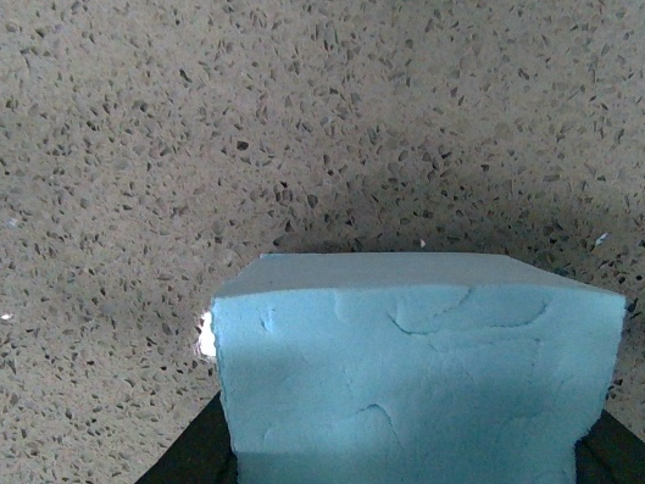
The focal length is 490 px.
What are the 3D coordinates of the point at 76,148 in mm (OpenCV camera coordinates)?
(-70, -27, 141)

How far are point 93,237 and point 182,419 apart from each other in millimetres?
59

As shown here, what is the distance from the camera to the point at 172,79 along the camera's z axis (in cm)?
13.6

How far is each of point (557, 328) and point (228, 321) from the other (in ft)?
0.160

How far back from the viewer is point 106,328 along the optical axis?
14.3 centimetres

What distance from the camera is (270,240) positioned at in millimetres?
135

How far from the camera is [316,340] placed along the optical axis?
71mm

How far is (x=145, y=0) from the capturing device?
13.6 centimetres

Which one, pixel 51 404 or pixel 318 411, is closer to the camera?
pixel 318 411

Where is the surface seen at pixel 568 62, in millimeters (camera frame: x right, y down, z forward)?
(64, -46, 123)

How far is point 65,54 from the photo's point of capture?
139mm

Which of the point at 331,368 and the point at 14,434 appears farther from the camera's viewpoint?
the point at 14,434

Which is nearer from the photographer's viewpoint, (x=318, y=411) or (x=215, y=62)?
(x=318, y=411)

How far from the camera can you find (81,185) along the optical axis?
0.463ft

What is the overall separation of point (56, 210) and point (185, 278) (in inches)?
1.70

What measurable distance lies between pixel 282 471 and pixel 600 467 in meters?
0.045

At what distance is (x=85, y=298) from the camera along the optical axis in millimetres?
143

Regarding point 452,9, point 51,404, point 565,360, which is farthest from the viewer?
point 51,404

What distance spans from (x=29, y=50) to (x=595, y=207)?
163 millimetres

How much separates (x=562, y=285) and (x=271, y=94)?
0.301 ft

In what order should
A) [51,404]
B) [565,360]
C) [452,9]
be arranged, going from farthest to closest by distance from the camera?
[51,404] > [452,9] > [565,360]

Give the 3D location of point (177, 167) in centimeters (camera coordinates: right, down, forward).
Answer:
(-4.1, -2.1, 13.7)

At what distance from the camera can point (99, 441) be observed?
5.74 inches
